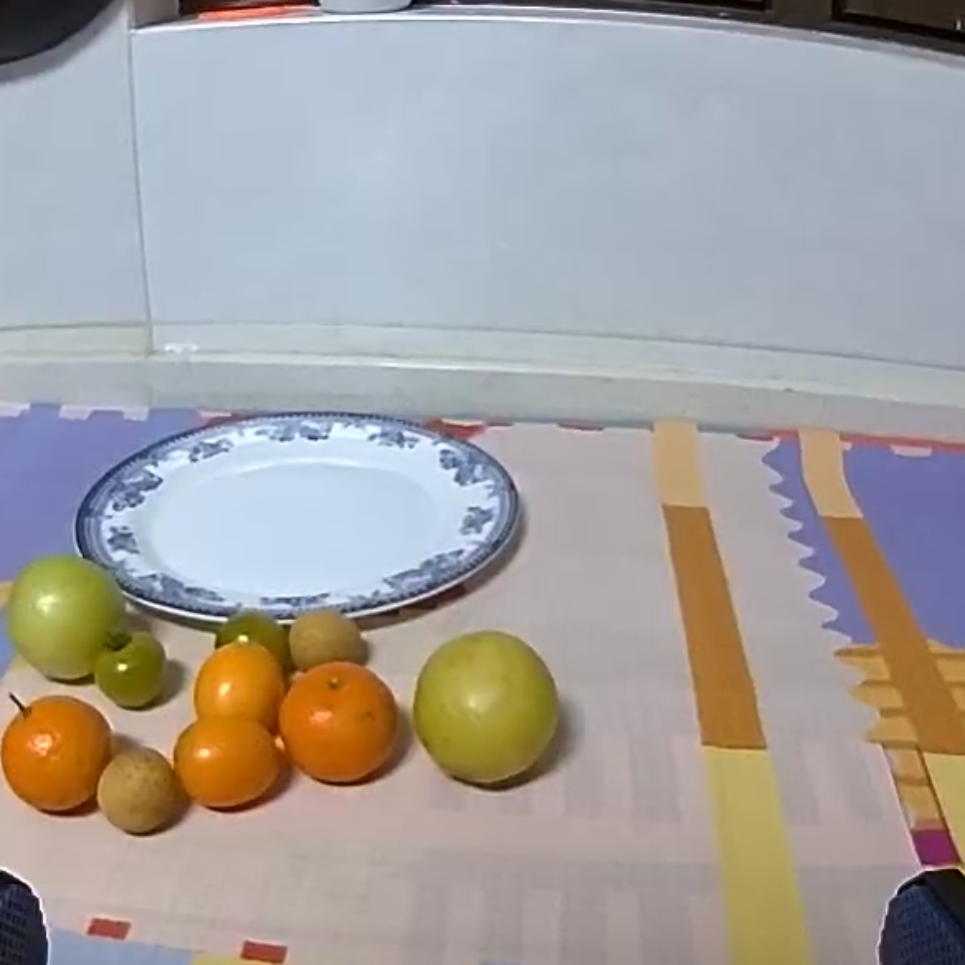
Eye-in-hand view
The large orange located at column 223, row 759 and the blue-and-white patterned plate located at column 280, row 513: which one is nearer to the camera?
It looks like the large orange is nearer.
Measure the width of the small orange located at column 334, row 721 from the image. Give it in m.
Just about 0.040 m.
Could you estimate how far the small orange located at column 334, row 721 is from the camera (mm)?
Roughly 337 mm from the viewpoint.
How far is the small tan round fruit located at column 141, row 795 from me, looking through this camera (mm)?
Roughly 316 mm from the viewpoint.
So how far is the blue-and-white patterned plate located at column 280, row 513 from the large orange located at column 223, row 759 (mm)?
Just about 212 mm.
